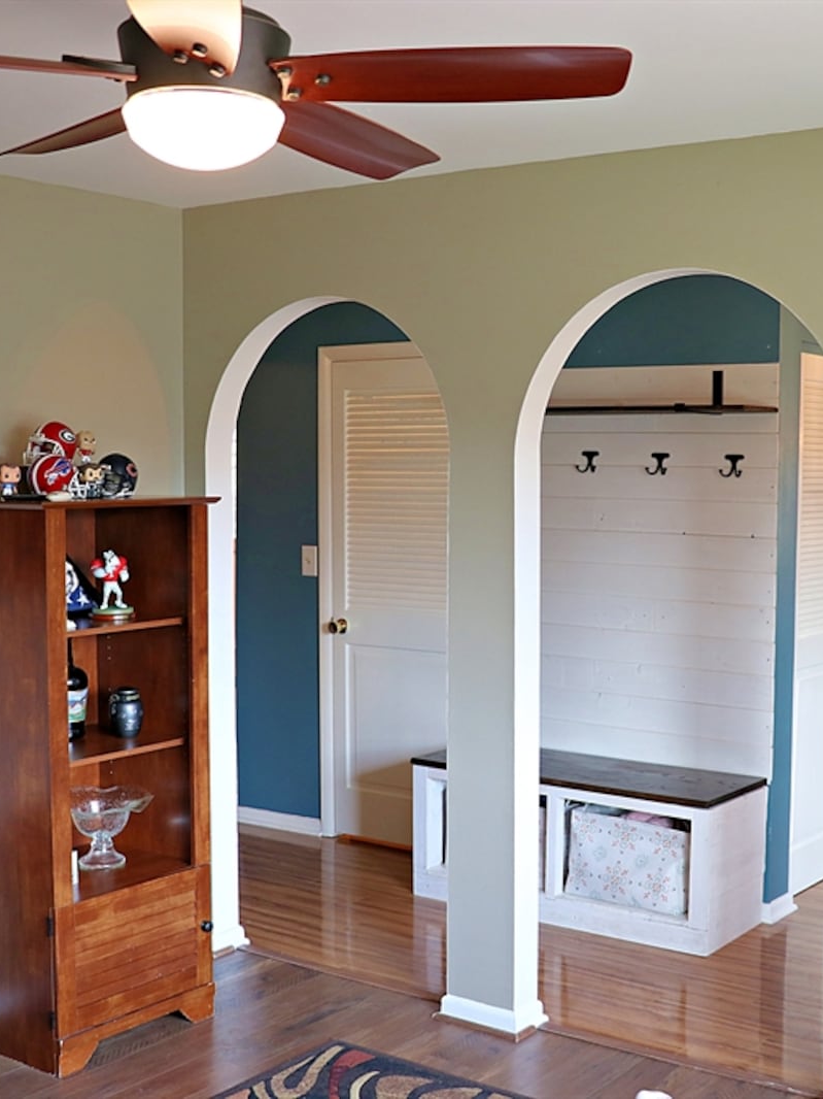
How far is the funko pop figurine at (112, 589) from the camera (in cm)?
395.9
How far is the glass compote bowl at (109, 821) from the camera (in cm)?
396.7
